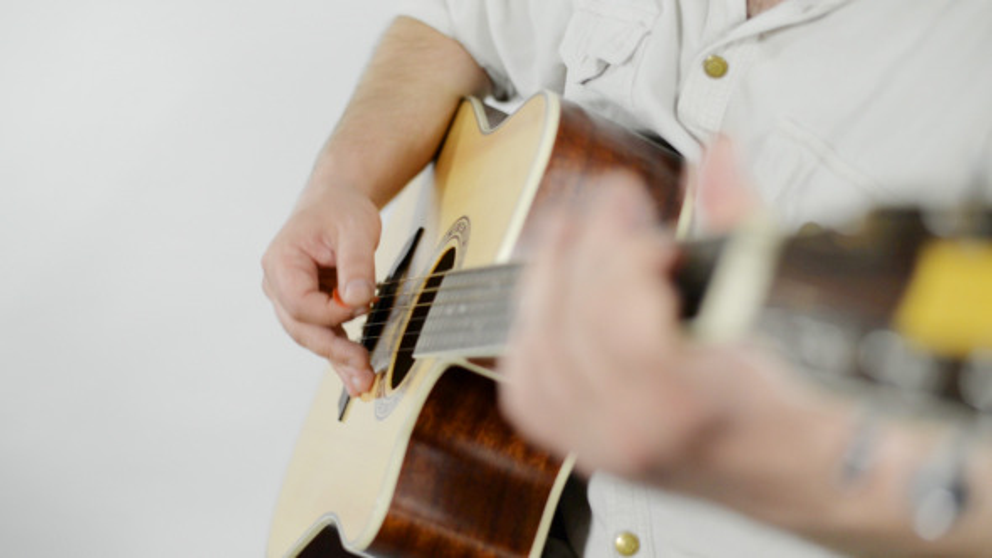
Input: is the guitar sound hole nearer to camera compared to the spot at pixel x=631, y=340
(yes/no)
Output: no
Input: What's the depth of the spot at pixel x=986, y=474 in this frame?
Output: approximately 54.6 cm
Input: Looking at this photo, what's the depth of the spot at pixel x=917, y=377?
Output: approximately 53.3 cm
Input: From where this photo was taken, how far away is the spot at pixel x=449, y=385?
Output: approximately 91.4 cm
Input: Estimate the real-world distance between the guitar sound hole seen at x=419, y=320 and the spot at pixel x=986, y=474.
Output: approximately 44.1 cm
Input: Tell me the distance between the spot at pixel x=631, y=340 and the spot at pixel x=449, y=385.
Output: approximately 35.7 cm
